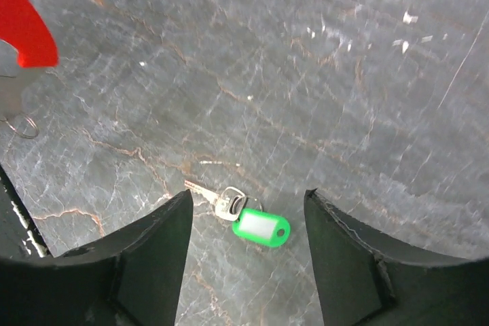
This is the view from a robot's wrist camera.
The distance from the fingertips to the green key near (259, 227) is 67 millimetres.
